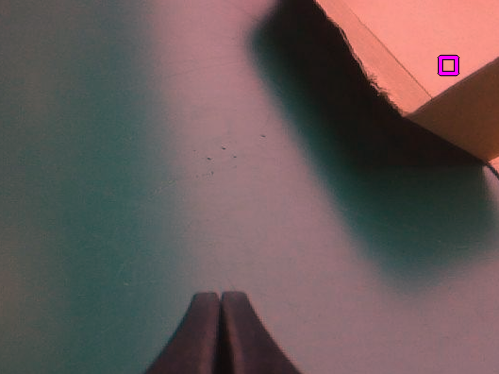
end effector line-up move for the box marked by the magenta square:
right 16.7 cm / up 4.4 cm
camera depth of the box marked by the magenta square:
33.9 cm
